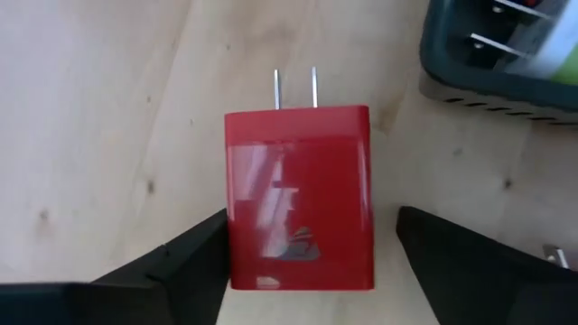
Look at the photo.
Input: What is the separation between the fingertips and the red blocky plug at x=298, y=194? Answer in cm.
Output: Approximately 3.1 centimetres.
